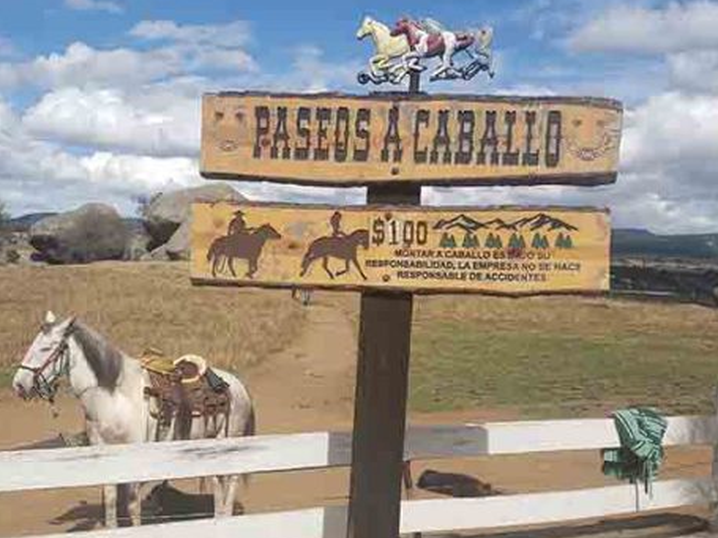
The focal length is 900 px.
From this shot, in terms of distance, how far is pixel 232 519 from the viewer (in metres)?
4.61

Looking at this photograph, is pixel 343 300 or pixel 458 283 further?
pixel 343 300

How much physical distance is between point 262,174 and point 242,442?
4.72ft

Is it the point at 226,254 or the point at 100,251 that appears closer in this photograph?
the point at 226,254

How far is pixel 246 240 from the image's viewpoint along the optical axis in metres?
4.32

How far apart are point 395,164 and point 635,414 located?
8.63 ft

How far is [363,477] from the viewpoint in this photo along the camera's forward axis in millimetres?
4442

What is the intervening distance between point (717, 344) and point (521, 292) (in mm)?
24727

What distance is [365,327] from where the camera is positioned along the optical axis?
4472mm

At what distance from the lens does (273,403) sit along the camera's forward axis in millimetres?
16225

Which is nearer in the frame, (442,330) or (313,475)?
(313,475)

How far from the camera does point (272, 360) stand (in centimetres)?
2094

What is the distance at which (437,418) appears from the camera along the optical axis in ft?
47.5

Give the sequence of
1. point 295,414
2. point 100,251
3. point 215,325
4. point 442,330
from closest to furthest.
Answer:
point 295,414, point 215,325, point 442,330, point 100,251

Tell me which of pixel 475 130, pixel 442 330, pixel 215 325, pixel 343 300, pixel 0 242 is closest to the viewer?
pixel 475 130

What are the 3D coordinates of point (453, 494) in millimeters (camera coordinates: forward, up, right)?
(8953, -2253, 944)

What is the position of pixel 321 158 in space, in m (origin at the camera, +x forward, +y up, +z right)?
(4.29, 0.53, -0.18)

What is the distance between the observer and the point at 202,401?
6977 millimetres

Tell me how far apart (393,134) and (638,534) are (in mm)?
3709

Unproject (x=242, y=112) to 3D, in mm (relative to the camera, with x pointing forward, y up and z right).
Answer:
(4306, 751, -562)

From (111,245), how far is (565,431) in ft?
150

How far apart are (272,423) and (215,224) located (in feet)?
33.7

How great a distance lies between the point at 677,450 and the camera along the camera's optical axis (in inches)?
470
